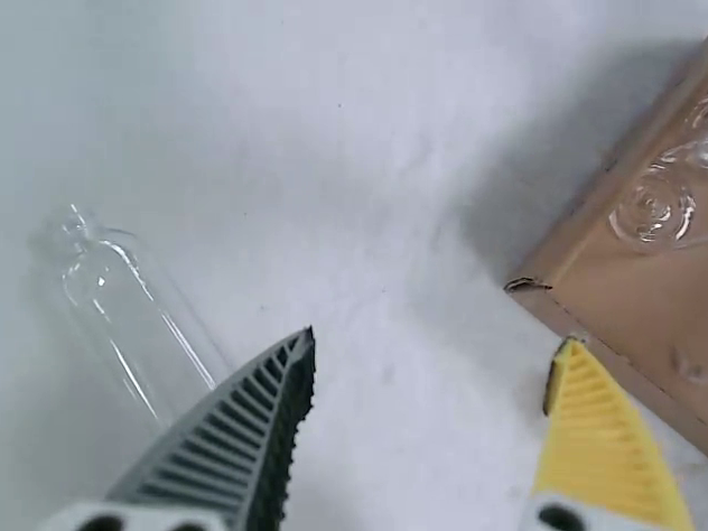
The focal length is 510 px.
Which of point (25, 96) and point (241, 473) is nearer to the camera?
point (241, 473)

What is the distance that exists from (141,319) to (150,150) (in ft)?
0.232

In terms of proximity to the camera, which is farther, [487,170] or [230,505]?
[487,170]

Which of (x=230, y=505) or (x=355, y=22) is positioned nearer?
(x=230, y=505)

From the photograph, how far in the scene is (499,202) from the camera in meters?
0.212

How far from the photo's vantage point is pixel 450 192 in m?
0.212

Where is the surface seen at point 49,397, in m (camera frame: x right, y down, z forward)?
(-0.127, 0.055, 0.211)

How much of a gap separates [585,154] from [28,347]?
0.802 feet

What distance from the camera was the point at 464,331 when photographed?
213mm

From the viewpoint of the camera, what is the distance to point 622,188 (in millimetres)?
183

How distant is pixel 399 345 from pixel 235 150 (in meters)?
0.106

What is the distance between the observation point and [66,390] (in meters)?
0.211

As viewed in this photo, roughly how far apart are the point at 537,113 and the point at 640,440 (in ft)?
0.507

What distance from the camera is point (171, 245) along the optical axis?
211mm

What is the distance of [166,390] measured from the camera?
21.2cm

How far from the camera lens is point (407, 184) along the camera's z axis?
0.212 m

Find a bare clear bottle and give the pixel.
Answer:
(121, 316)

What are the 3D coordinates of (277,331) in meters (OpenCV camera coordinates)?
(-0.032, 0.027, 0.212)
